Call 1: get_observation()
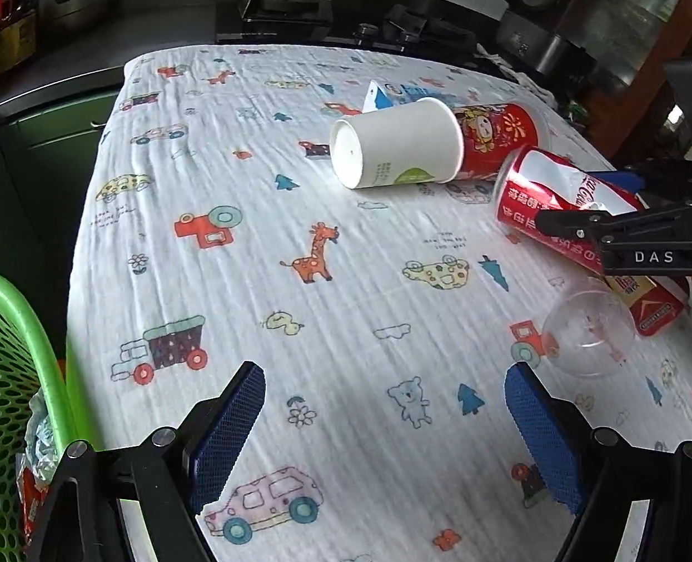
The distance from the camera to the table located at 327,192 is 244 mm.
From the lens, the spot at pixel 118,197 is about 202 mm away.
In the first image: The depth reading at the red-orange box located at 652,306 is 202 mm.
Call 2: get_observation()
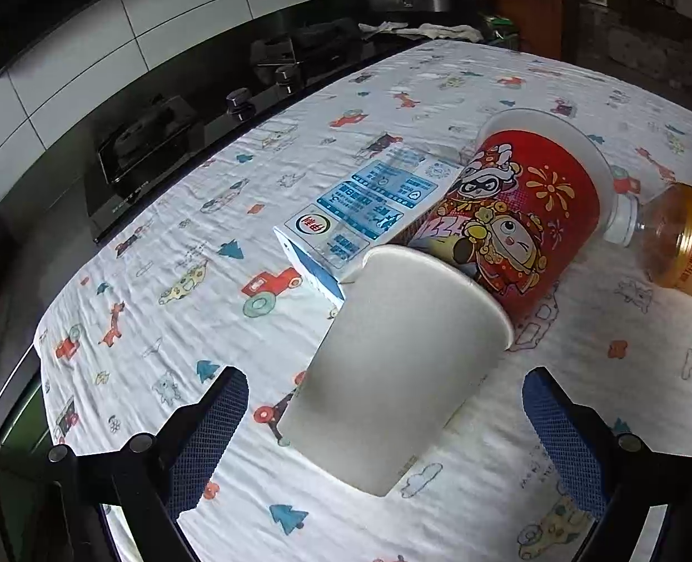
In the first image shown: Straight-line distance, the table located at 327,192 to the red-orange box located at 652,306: 287 mm.
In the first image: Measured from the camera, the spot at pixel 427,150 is 228 mm away.
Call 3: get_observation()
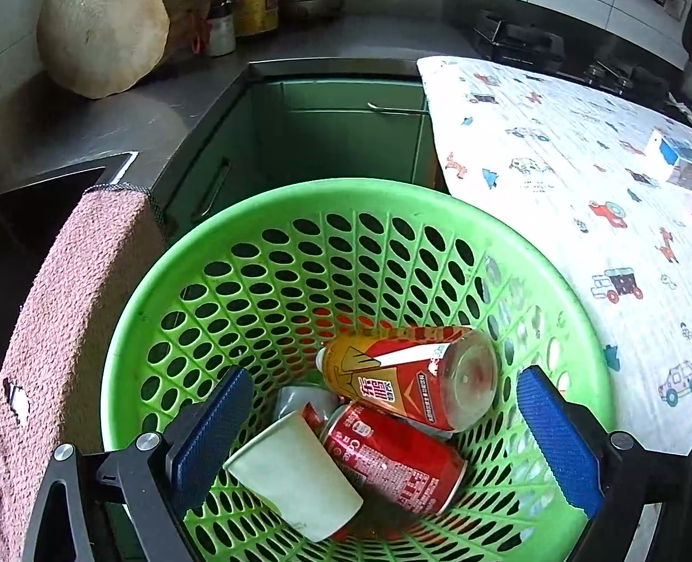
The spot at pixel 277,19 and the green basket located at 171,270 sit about 698 mm from each other.
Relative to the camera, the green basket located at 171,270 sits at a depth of 189 mm.
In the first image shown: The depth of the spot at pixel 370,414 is 158 mm.
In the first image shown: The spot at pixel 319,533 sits 119 mm from the camera.
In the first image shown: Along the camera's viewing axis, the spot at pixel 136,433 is 126 mm out.
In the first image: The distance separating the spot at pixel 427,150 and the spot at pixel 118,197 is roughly 227 mm.
